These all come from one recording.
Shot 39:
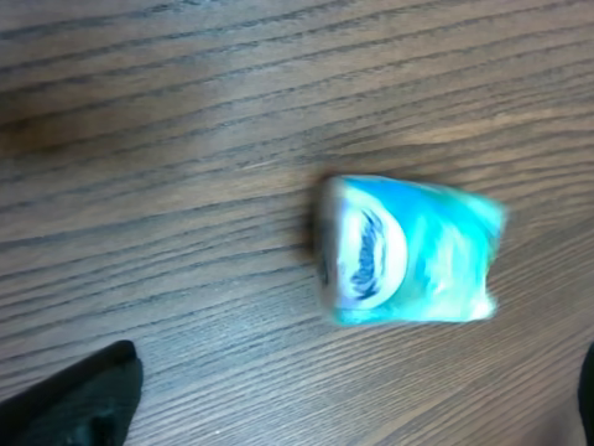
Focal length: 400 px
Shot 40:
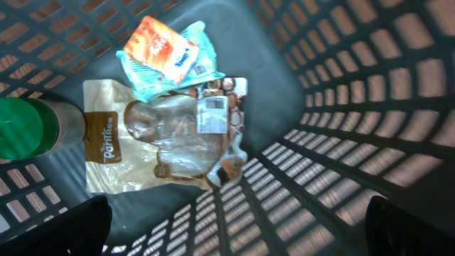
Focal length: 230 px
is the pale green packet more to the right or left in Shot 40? Left.
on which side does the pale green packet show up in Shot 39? Right.
